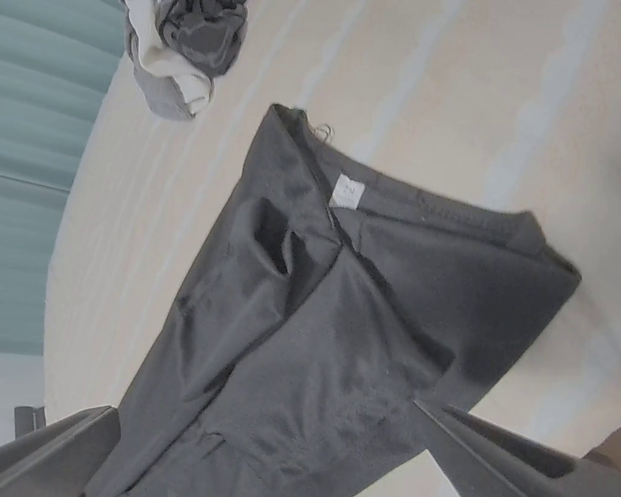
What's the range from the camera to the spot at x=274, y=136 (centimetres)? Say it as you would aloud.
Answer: Twenty-one centimetres.
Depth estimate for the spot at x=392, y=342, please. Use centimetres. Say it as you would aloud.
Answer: Fourteen centimetres.
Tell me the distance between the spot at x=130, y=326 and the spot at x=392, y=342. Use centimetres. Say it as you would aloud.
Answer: Thirty-six centimetres.
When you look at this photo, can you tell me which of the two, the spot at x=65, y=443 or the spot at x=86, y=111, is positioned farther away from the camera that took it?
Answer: The spot at x=86, y=111.
